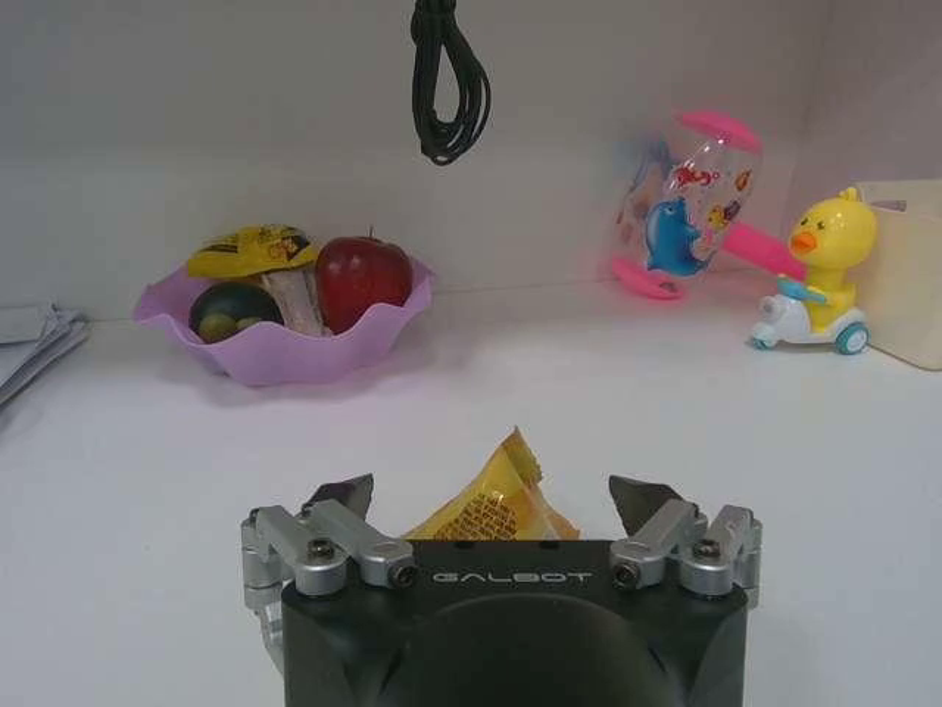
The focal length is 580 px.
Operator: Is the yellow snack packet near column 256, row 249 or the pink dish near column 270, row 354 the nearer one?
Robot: pink dish
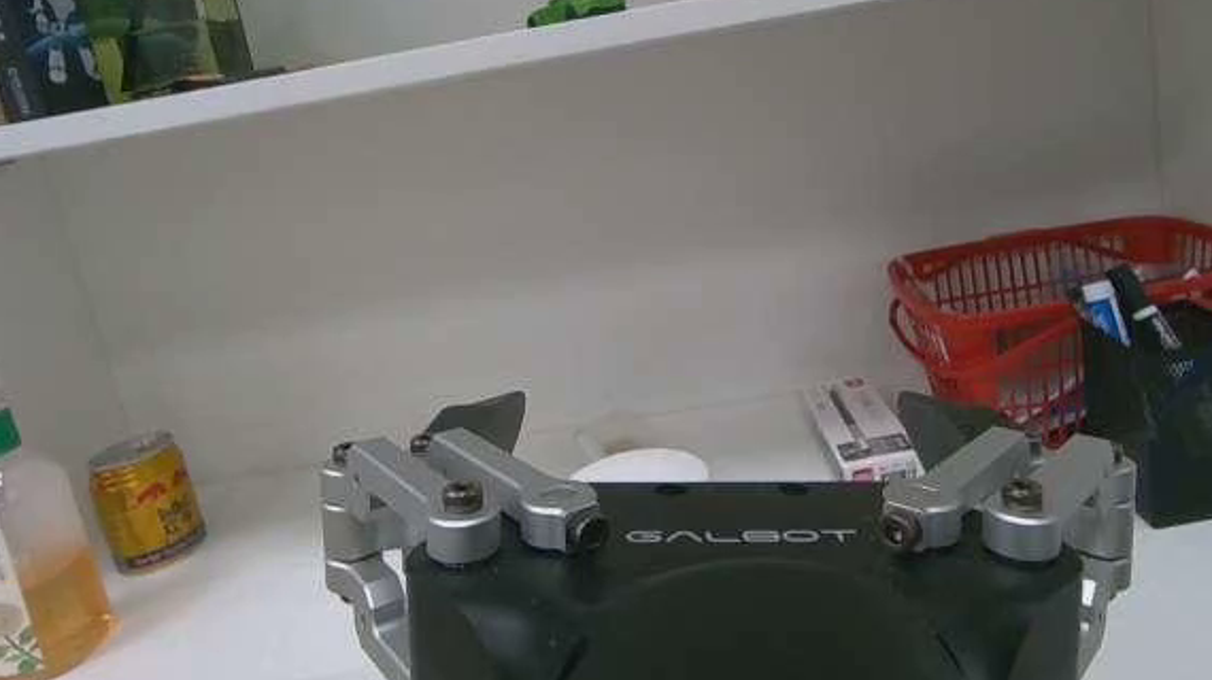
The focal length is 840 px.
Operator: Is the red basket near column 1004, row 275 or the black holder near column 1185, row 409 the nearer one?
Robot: black holder
